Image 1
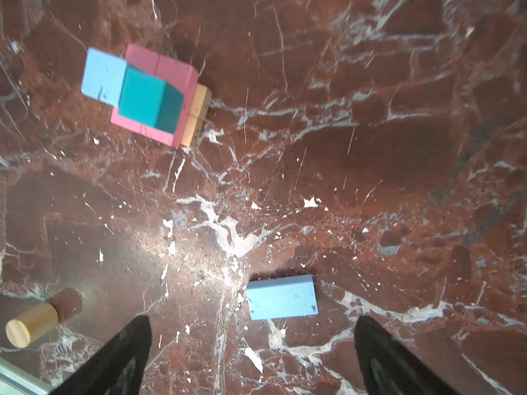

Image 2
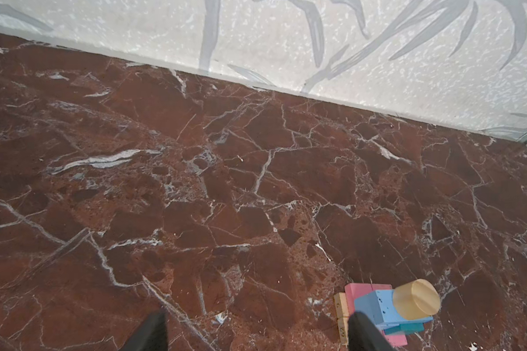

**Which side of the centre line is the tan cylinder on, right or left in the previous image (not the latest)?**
Left.

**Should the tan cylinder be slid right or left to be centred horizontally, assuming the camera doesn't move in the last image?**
Left.

